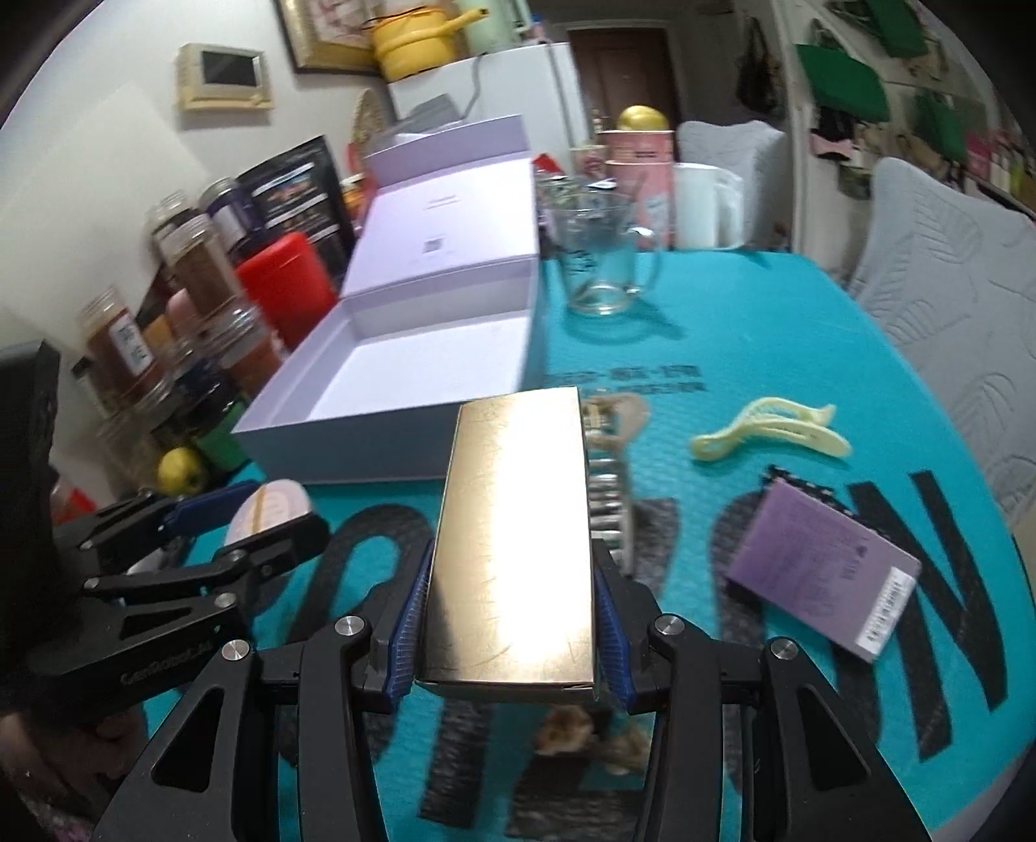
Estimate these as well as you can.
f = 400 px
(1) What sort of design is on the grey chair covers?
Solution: A leaf pattern
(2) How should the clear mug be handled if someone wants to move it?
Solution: Gently, by its handle
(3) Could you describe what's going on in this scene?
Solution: A black gripper with blue pads is holding a shiny gold box above a teal-covered table printed with big black letters. An open lavender box, a glass mug, hair clips and a purple packet are on the table, with jars crowded along the left side. Behind it are grey-covered chairs, a white appliance with a yellow pot on top, and a brown door.
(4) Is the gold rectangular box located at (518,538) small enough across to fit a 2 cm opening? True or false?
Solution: False.
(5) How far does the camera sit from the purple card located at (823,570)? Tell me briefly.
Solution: It's 12.6 cm away.
